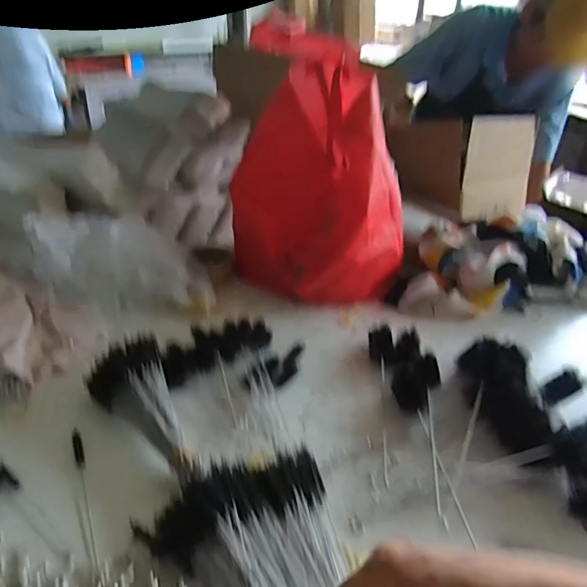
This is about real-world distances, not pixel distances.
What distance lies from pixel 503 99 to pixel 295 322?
107.4 centimetres

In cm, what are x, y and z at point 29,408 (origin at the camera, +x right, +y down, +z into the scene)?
(-32.2, 14.0, 59.8)

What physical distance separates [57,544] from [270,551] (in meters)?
0.20

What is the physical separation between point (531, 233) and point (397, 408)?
467 millimetres

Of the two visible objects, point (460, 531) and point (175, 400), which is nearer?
point (460, 531)

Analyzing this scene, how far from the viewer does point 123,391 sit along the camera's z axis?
0.56 m

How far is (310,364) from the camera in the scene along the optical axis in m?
0.66

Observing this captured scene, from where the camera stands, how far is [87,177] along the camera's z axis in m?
0.82

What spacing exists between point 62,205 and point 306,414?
22.80 inches

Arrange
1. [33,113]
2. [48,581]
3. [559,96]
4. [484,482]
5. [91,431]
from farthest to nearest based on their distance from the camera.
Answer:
[33,113], [559,96], [91,431], [484,482], [48,581]

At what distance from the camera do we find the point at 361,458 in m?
0.53

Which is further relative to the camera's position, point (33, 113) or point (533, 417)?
point (33, 113)

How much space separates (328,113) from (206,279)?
339 millimetres

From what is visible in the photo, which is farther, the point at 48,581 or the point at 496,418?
the point at 496,418

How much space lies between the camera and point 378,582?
0.27 m

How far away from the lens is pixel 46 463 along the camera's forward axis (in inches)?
20.39

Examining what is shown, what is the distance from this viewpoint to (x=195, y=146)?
0.91 meters

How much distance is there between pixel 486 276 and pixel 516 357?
0.594 feet

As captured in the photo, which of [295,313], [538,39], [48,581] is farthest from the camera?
[538,39]

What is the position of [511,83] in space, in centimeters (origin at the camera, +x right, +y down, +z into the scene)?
(60.5, -58.4, 136.0)

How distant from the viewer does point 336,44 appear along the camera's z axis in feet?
3.84

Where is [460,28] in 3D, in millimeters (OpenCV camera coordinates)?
(473, -749, 1383)

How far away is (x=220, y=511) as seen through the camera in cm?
44.6
